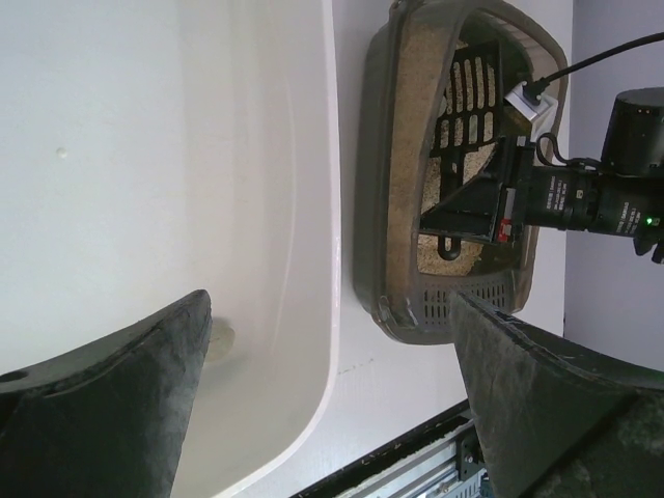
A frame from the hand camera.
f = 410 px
> How far would I have to move to get from point (245, 19) to point (247, 477) in a straight line? (Unit: cm)
Around 35.1 centimeters
> what depth is point (247, 477) at
(Unit: cm)
Around 27.2 centimeters
> I'd like the distance from the camera to point (436, 85). (Unit: cm)
Around 34.0 centimeters
> Which is further into the scene, point (520, 422) or point (245, 19)?
Point (245, 19)
> Could you check if point (368, 271) is closer to the camera than 30 centimeters? (yes/no)
No
> Tell me if point (61, 442) is beyond 4 centimeters from the camera. (yes/no)
Yes
> Tell me how far it is between point (520, 422) and point (550, 224). (Unit: cm)
Around 31.4 centimeters
